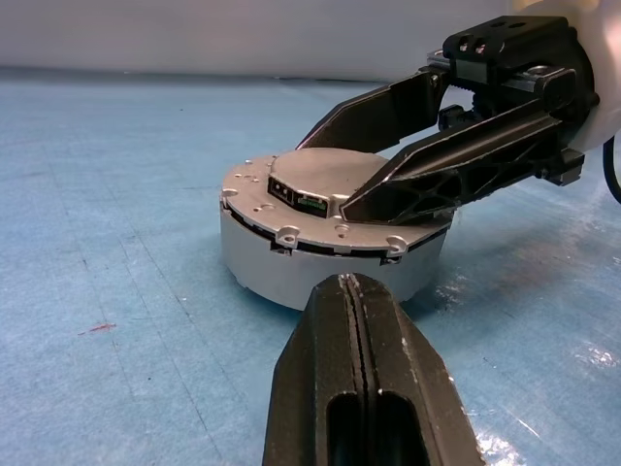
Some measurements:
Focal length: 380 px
[INFO] pixel (578,426)/pixel (125,241) closer to camera: Pixel (578,426)
[INFO] extra depth of pixel (132,306) over pixel (341,258): 2.2 centimetres
[INFO] pixel (28,321) range from camera: 13.9 centimetres
[INFO] estimated depth of pixel (19,408): 11.2 centimetres
[INFO] depth to pixel (534,109): 13.2 centimetres
